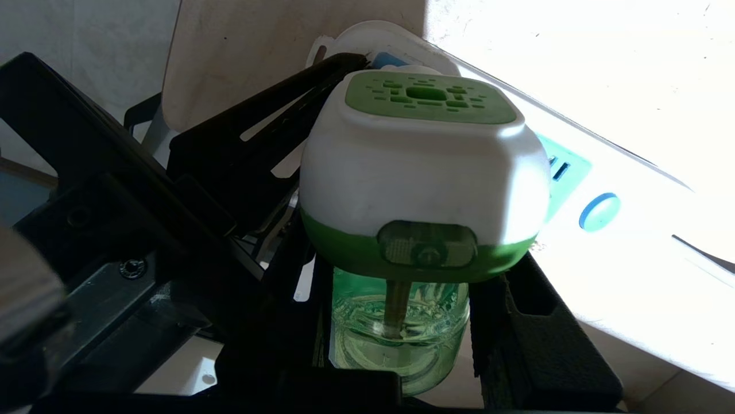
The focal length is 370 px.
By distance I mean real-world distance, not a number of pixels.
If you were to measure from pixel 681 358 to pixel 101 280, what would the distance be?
0.321 metres

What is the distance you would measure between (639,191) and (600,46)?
0.223ft

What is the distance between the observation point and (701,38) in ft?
0.490

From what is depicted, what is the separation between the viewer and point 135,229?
0.350ft

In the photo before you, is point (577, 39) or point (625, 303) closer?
point (577, 39)

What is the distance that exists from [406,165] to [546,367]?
0.154 ft

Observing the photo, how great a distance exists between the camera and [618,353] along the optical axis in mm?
1213

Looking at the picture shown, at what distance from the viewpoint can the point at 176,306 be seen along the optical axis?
0.365 feet

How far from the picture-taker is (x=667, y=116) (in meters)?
0.163

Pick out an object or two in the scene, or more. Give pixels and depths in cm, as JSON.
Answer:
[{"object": "round blue button", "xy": [600, 211], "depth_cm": 16.9}]

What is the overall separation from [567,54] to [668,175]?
80mm

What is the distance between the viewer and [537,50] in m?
0.156

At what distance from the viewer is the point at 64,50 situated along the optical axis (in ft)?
3.098

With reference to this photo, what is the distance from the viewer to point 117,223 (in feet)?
0.344

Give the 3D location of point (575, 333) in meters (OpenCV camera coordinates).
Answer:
(0.043, 0.026, 0.075)

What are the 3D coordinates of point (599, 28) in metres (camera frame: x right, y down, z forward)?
(0.097, -0.075, 0.150)

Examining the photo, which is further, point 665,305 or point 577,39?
point 665,305

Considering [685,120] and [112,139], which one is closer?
[112,139]
